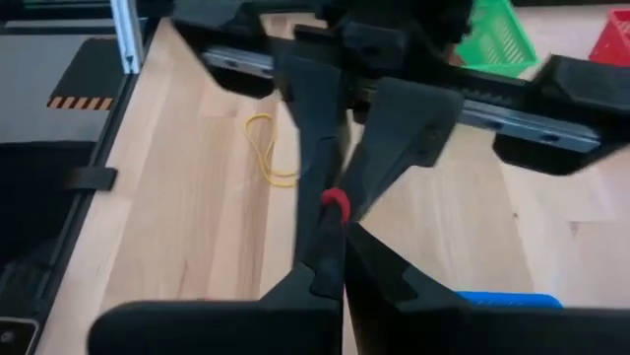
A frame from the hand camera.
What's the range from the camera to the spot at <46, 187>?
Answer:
13.1 inches
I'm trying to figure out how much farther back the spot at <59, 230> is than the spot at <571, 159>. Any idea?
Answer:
7.0 inches
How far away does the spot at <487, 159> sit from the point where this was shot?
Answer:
12.8 inches
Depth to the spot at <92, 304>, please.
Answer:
10.9 inches
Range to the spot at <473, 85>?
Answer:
4.8 inches
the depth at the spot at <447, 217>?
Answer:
11.8 inches
